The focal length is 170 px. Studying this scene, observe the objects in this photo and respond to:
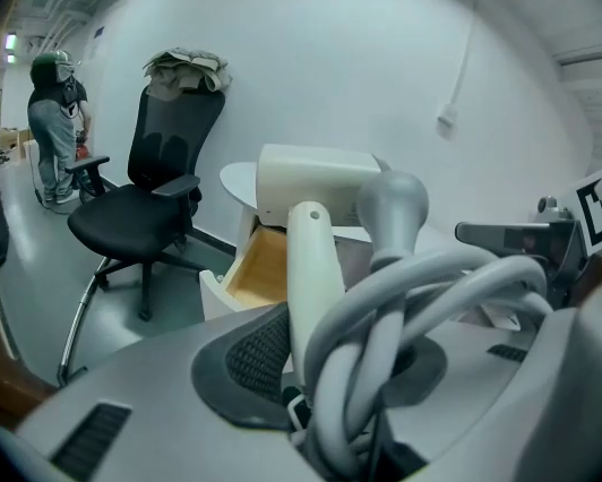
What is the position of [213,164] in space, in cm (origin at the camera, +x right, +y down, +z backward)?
(-52.6, -43.8, -89.5)

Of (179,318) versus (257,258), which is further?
(179,318)

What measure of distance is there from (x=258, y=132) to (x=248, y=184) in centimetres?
56.1

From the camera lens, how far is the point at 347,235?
1.108ft

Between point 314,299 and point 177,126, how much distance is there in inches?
38.58

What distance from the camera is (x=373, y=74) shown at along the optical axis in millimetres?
533

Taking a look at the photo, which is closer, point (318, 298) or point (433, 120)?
point (318, 298)

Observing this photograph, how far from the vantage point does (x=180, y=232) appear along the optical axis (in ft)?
2.212

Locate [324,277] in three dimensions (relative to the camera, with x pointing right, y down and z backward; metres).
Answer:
(0.014, 0.023, -0.103)

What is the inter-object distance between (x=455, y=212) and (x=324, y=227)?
3.638 feet

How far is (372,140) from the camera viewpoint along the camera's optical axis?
0.695 m

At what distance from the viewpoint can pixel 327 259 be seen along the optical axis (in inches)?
4.28

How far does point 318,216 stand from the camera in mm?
120

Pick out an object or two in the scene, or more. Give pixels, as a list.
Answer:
- grey cord (405, 306)

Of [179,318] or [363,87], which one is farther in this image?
[179,318]

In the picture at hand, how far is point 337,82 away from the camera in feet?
1.926

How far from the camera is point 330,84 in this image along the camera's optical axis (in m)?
0.599

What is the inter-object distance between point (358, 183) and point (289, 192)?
5.3 cm
